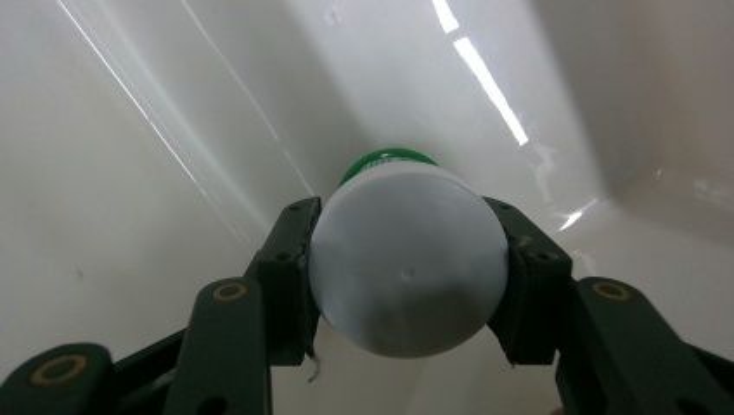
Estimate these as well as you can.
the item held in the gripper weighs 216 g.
What's the depth to the spot at (149, 365)?
Answer: 6.5 centimetres
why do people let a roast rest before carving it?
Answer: resting helps the meat hold on to its juices so it stays moist when you slice it.
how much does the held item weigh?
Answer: 216 g
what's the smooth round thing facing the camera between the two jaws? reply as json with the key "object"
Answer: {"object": "lid"}
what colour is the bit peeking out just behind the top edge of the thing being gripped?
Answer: green
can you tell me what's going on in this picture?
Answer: a black two-fingered gripper is holding something with a round, pale grey-white lid and a bit of green behind it, over a shiny white surface that looks like a tub or basin.
Which one is more in the foreground, the spot at (663, 177) or the spot at (418, 348)?
Answer: The spot at (418, 348)
